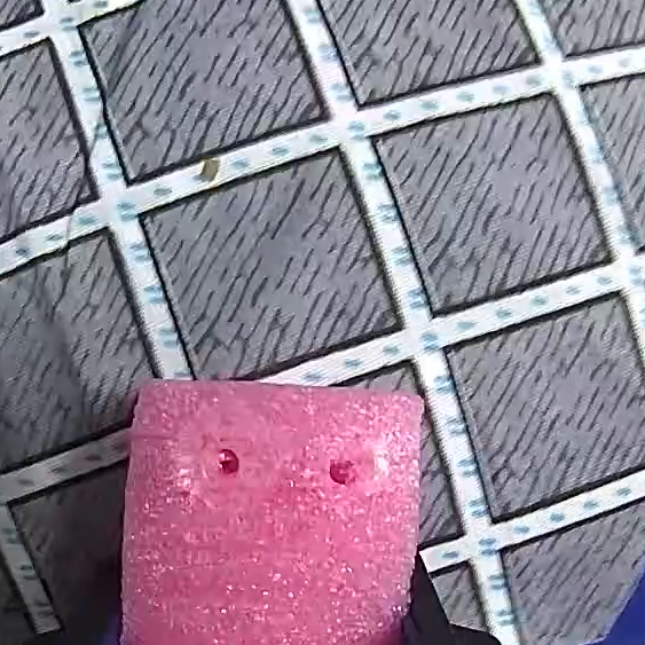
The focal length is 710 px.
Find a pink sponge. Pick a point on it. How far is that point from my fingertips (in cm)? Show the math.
Where the fingertips would meet: pixel (268, 582), depth ≈ 12.9 cm
Pink sponge: pixel (269, 540), depth ≈ 10.0 cm
Ahead = object depth - fingertip depth = 10.0 - 12.9 = -2.9 cm
Right of the fingertips ≈ 0.0 cm
Down from the fingertips ≈ -1.5 cm
Total distance = √(ahead² + right² + down²) = √((-2.9)² + 0.0² + (-1.5)²) = 3.3 cm
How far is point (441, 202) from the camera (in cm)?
11.5
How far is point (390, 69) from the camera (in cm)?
11.3
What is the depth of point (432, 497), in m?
0.121
